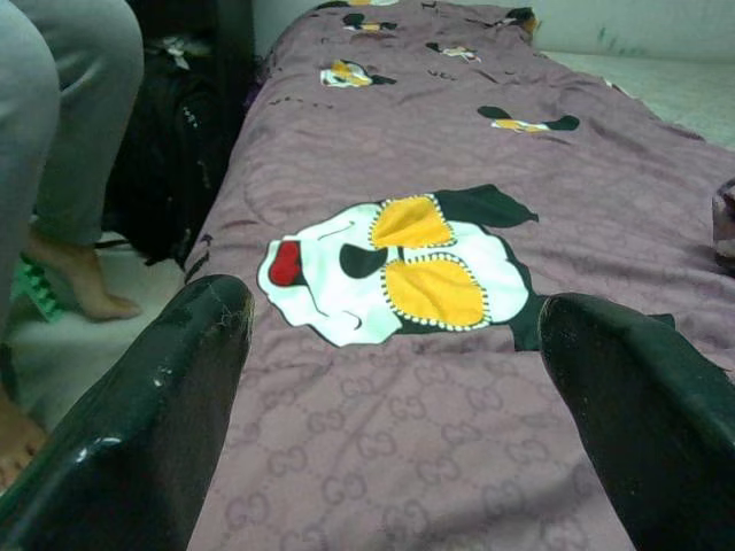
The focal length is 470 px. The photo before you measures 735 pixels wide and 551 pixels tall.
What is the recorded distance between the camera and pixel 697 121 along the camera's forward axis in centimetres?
81.0

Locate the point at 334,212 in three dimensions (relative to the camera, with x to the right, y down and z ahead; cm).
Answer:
(-3.1, -5.2, 39.7)

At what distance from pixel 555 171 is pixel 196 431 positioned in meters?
0.505

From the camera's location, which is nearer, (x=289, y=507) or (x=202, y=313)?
(x=202, y=313)

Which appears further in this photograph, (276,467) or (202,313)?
(276,467)

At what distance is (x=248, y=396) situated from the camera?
224 mm

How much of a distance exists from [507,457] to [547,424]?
2.8 cm

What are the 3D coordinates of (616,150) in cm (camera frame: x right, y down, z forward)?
(30.2, -15.2, 57.3)

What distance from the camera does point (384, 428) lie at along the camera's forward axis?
20.1 centimetres

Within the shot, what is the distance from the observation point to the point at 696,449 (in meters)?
0.057

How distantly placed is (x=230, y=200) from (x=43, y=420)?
22.50 inches

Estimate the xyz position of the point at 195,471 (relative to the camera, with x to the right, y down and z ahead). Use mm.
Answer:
(-27, 31, 73)

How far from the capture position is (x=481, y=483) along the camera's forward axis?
0.586 feet

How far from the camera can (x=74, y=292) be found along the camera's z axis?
829mm

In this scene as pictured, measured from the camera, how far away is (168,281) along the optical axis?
974 mm

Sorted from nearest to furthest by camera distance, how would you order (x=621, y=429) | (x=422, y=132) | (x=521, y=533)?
(x=621, y=429), (x=521, y=533), (x=422, y=132)

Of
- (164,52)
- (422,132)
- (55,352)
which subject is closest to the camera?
(422,132)

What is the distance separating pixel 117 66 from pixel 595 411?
0.706m

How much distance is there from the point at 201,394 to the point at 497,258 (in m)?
0.297

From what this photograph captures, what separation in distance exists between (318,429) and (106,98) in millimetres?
616

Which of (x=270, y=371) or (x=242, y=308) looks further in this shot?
(x=270, y=371)

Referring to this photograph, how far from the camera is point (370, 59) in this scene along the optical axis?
0.897 metres

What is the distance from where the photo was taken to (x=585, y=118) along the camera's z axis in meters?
0.684
